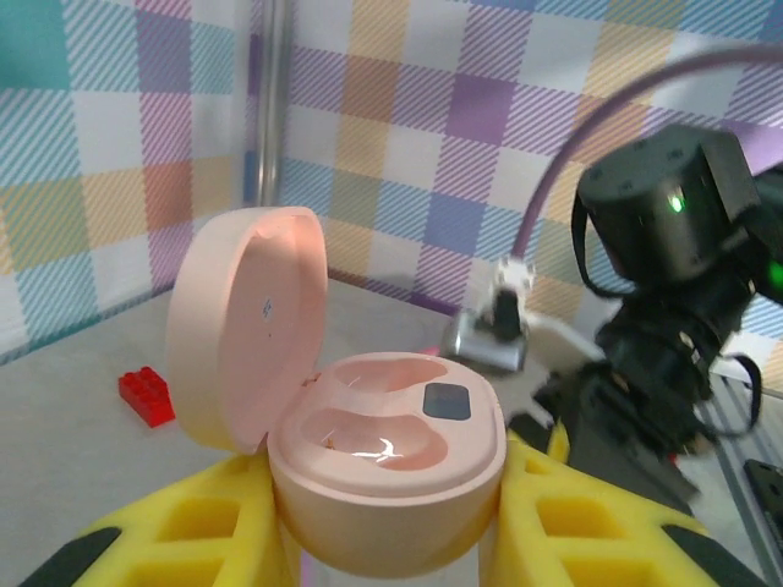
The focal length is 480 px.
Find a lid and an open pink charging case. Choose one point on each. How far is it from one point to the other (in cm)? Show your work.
Lid: at (245, 324), depth ≈ 7.9 cm
Open pink charging case: at (385, 459), depth ≈ 7.1 cm
Gap in the image plane ≈ 3.0 cm
Depth gap = 7.9 − 7.1 = 0.8 cm
Straight-line distance = √(gap in the image plane² + depth gap²) = √(3.0² + 0.8²) = 3.1 cm
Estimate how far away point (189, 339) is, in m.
0.06
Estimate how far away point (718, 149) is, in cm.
22.5
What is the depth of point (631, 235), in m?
0.24
